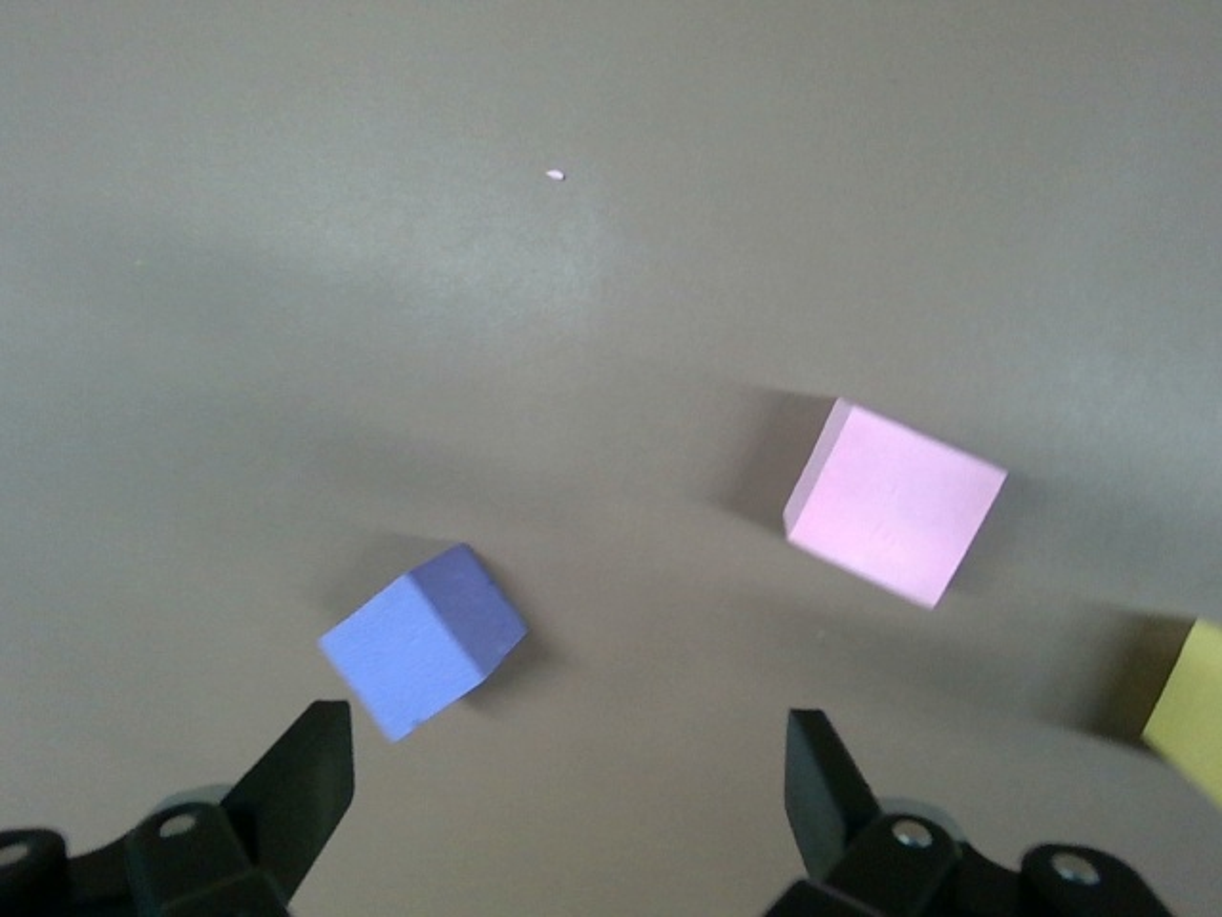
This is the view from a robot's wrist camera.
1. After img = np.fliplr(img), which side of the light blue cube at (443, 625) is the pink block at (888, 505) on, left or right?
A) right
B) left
B)
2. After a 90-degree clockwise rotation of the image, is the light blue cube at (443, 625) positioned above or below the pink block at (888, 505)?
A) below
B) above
B)
